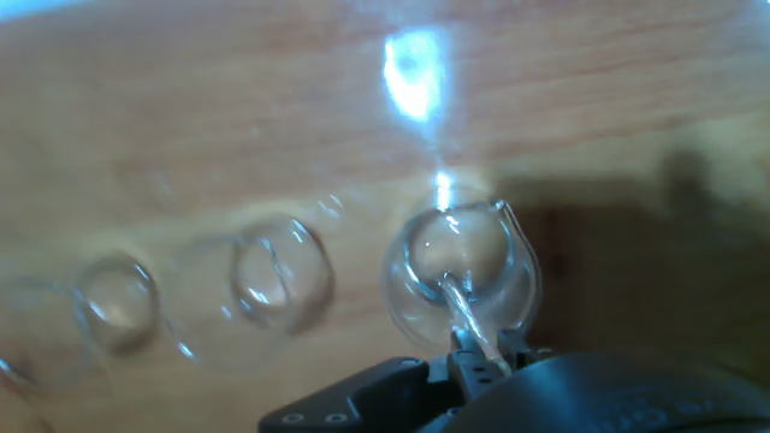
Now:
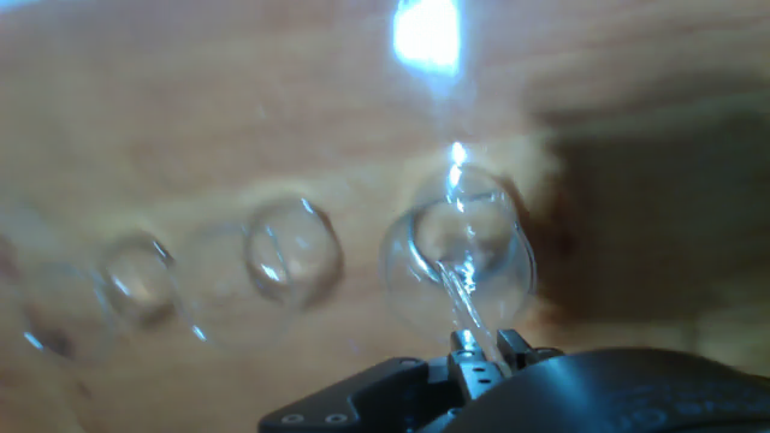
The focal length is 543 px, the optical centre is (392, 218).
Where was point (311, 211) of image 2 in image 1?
[303, 230]
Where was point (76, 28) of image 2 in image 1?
[68, 44]
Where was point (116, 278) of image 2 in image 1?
[91, 302]
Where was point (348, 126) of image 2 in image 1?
[342, 147]
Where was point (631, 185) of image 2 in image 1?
[617, 207]
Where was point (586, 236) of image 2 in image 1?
[575, 257]
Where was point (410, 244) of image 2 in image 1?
[406, 264]
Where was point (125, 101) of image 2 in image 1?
[114, 118]
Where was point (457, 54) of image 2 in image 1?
[451, 79]
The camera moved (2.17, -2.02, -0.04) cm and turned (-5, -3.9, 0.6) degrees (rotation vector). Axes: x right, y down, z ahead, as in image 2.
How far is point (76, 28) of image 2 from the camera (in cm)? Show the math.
Match in image 1: (68, 44)
Lens distortion: small
Corrected for the turn = (68, 44) rotated by (5, 3.9, -0.6) degrees = (105, 1)
Disparity in x = 105 − 76 = 29 px
Pixels from centre = 105 − 392 = -287 px
Depth = (focal length × move right − pixels from centre × move ahead) ÷ disparity = (543 × 2.17 − (-287) × (-0.04)) ÷ 29 = (1178.31 − 11.48) ÷ 29 = 1166.83 ÷ 29 = 40.2 cm
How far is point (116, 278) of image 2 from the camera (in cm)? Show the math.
Match in image 1: (91, 302)
Lens distortion: small
Corrected for the turn = (91, 302) rotated by (5, 3.9, -0.6) degrees = (141, 255)
Disparity in x = 141 − 116 = 25 px
Pixels from centre = 141 − 392 = -251 px
Depth = (focal length × move right − pixels from centre × move ahead) ÷ disparity = (543 × 2.17 − (-251) × (-0.04)) ÷ 25 = (1178.31 − 10.04) ÷ 25 = 1168.27 ÷ 25 = 46.7 cm
